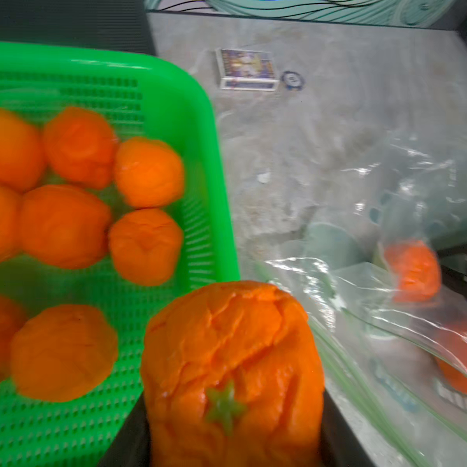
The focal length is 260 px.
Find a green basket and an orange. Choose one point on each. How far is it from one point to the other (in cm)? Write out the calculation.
Green basket: pixel (22, 52), depth ≈ 21.6 cm
Orange: pixel (230, 347), depth ≈ 7.2 cm
Difference across the image ≈ 24.3 cm
Depth difference = 21.6 - 7.2 = 14.4 cm
Total distance = √(difference across the image² + depth difference²) = √(24.3² + 14.4²) = 28.2 cm
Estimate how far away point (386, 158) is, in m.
0.39
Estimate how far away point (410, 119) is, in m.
0.44
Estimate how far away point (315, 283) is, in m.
0.30
